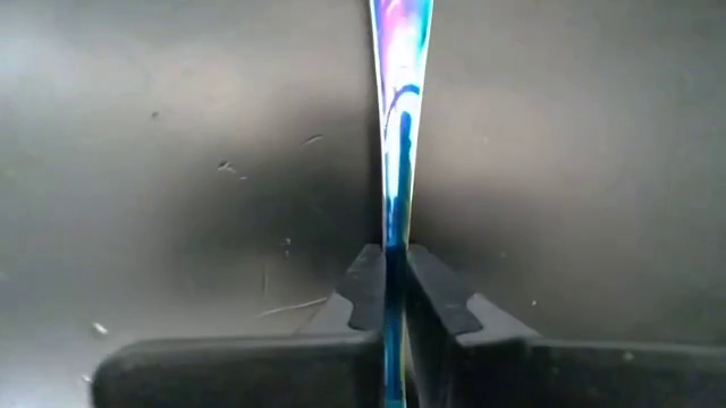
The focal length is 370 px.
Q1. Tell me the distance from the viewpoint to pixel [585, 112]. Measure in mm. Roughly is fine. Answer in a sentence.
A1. Looking through the camera, pixel [585, 112] is about 104 millimeters away.

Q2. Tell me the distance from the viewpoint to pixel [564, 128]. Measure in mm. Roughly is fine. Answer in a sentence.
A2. Looking through the camera, pixel [564, 128] is about 104 millimeters away.

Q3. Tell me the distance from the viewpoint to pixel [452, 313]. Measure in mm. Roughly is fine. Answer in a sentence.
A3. Looking through the camera, pixel [452, 313] is about 66 millimeters away.

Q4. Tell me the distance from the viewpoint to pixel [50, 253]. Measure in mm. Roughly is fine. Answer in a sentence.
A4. Looking through the camera, pixel [50, 253] is about 102 millimeters away.

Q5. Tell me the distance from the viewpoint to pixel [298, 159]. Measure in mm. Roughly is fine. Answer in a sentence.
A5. Looking through the camera, pixel [298, 159] is about 101 millimeters away.

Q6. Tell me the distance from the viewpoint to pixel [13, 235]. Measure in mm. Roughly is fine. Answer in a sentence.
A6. Looking through the camera, pixel [13, 235] is about 100 millimeters away.

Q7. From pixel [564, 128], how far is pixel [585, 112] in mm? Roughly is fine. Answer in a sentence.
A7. The straight-line distance between pixel [564, 128] and pixel [585, 112] is 7 millimeters.

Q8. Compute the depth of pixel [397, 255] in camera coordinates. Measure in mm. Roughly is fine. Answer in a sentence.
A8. Pixel [397, 255] sits 93 millimeters from the camera.

